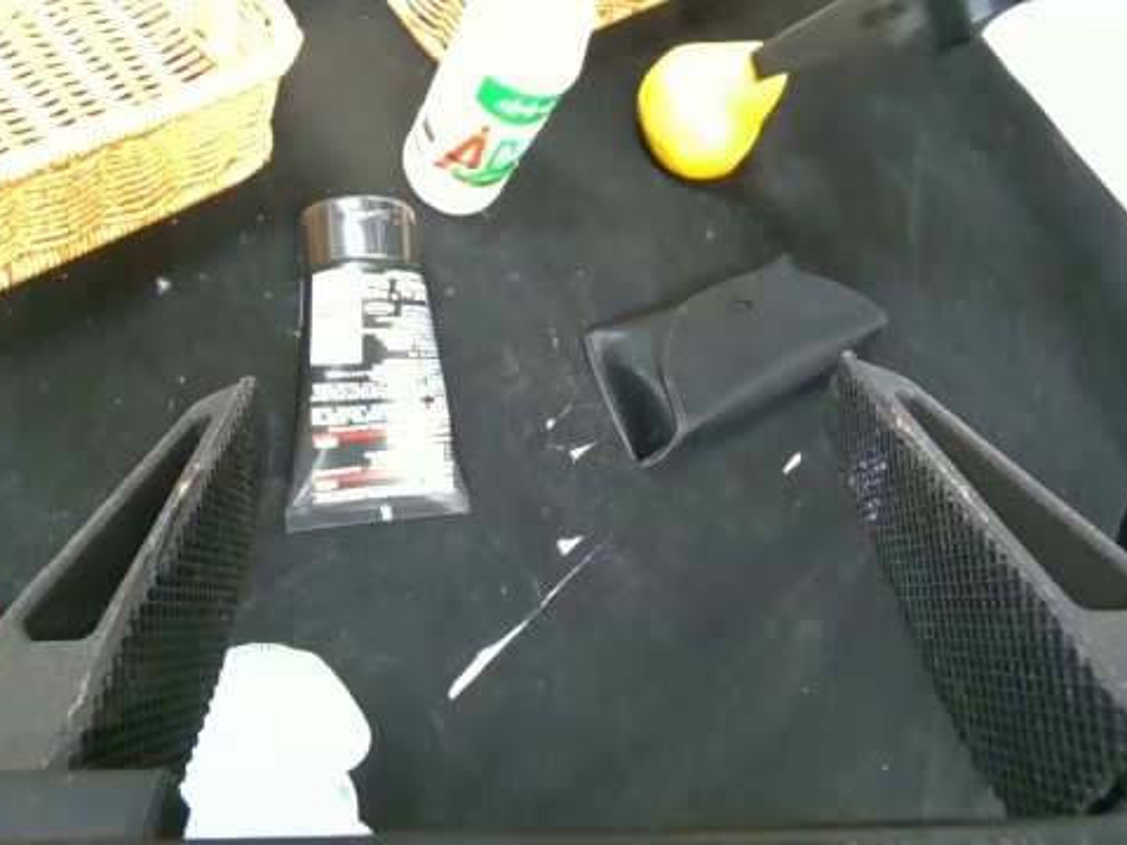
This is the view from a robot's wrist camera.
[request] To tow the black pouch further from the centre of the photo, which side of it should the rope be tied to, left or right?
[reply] right
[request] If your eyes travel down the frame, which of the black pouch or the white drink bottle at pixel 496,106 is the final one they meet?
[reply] the black pouch
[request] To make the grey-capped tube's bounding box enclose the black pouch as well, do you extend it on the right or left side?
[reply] right
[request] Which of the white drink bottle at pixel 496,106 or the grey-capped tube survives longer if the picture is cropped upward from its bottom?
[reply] the white drink bottle
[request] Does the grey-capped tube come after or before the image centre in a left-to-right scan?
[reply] before
